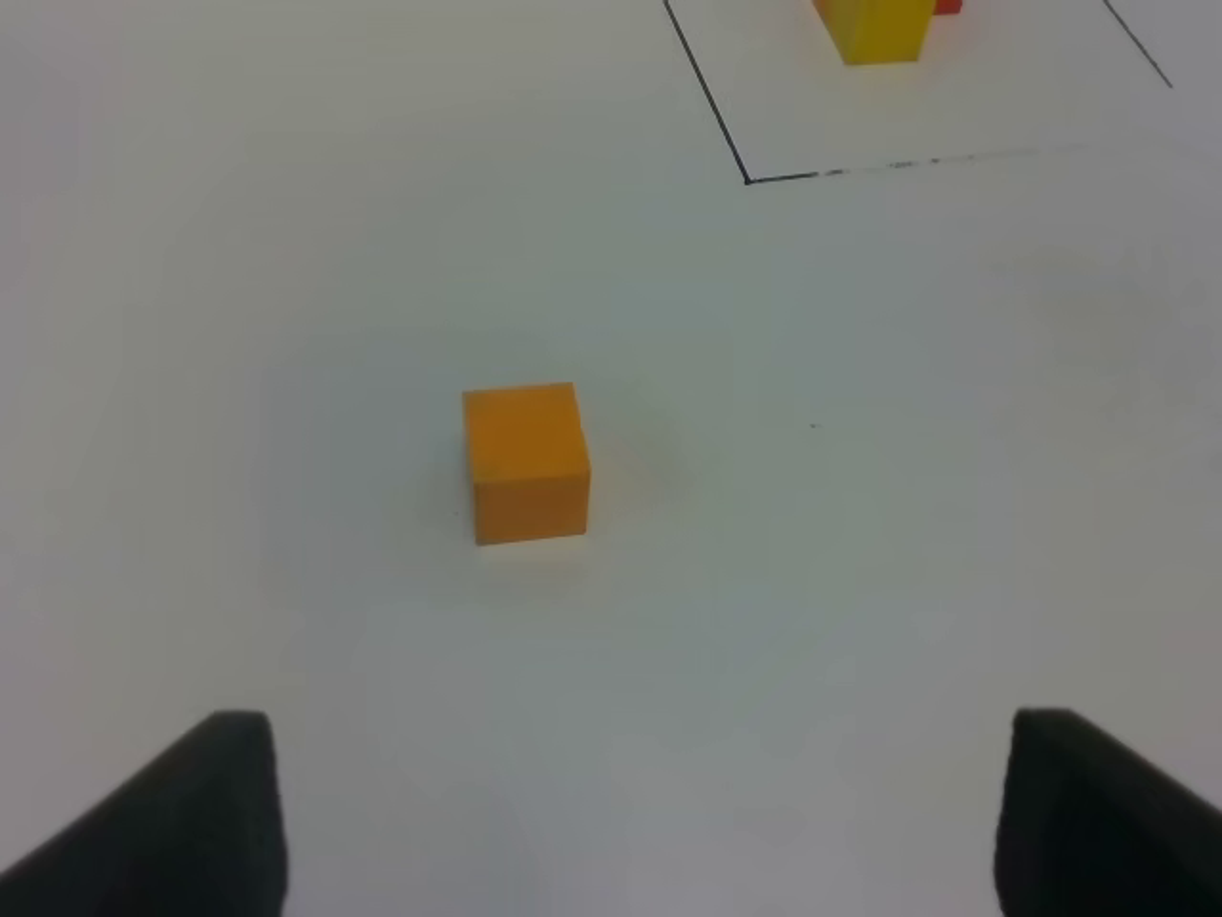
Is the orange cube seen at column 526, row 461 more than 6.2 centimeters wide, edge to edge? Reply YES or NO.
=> NO
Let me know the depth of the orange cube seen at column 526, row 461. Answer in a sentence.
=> The distance between the lens and the orange cube seen at column 526, row 461 is 38.4 centimeters.
